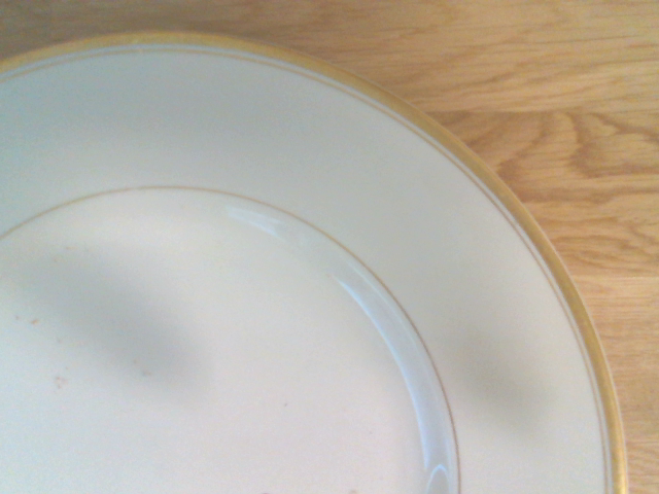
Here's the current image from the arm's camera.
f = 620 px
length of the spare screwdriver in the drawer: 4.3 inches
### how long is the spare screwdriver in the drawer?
the spare screwdriver is 4.3 inches long.

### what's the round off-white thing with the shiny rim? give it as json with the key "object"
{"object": "plate"}

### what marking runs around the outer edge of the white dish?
a gold band

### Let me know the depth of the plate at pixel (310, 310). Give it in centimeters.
19.1

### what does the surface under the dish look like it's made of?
light brown wood

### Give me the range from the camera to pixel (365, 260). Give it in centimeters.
18.4

